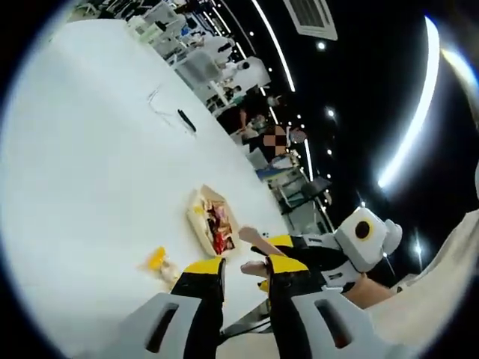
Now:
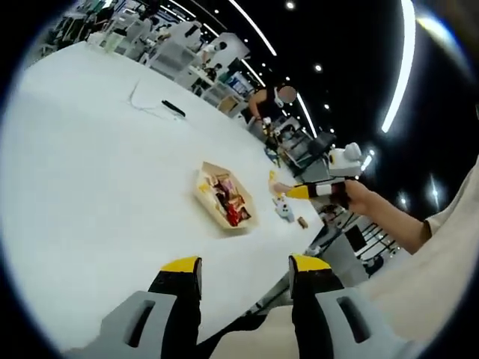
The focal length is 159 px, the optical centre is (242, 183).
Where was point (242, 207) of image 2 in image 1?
[229, 237]
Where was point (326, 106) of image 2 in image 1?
[329, 152]
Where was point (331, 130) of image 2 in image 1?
[328, 175]
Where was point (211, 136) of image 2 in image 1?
[214, 158]
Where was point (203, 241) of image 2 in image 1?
[187, 263]
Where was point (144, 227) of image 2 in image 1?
[134, 236]
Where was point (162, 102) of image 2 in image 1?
[178, 111]
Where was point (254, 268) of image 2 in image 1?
[229, 297]
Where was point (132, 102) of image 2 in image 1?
[151, 103]
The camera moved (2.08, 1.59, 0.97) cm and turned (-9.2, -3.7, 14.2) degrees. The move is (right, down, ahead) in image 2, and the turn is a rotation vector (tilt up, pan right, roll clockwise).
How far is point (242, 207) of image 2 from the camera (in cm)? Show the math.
In image 1: (229, 237)
Lens distortion: small
Without the rotation = (229, 237) rotated by (9.2, 3.7, -14.2) degrees = (250, 210)
Shift in x = 250 − 242 = 8 px, too small to triangulate
Depth ≈ 44.8 cm
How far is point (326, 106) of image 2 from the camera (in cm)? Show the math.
In image 1: (329, 152)
Lens distortion: too large to triangulate
Depth ≈ 382.5 cm
